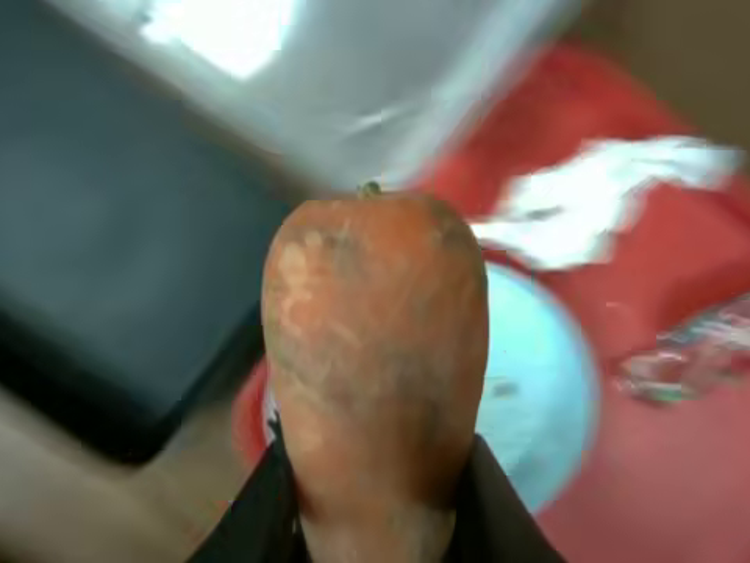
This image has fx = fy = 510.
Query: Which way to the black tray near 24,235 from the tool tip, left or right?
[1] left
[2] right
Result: 1
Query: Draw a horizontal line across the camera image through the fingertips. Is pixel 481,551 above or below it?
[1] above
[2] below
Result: 2
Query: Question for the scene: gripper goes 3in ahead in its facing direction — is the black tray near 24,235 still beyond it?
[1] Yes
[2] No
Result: 1
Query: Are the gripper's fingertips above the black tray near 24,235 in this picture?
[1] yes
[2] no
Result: 2
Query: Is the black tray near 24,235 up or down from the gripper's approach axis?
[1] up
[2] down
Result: 2
